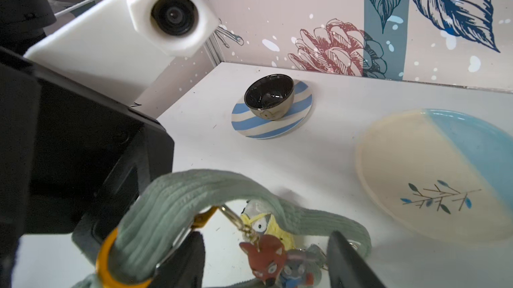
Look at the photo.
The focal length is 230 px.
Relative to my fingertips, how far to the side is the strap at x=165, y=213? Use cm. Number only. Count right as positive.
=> -3.8
